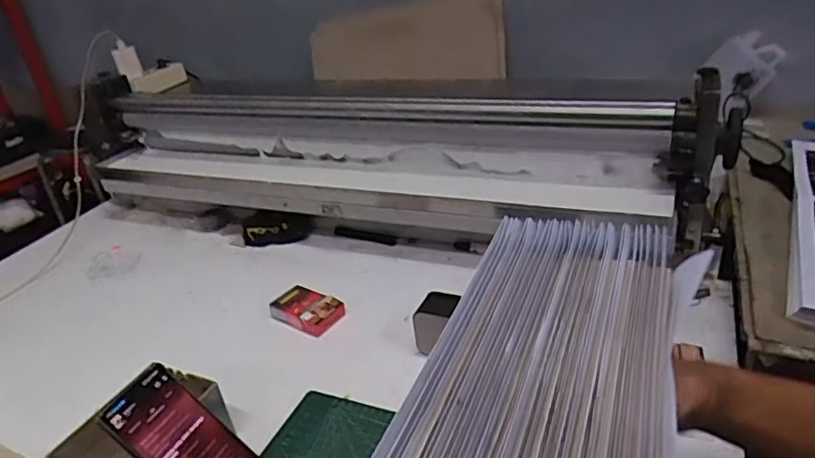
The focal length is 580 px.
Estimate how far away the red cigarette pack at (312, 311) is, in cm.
80.3
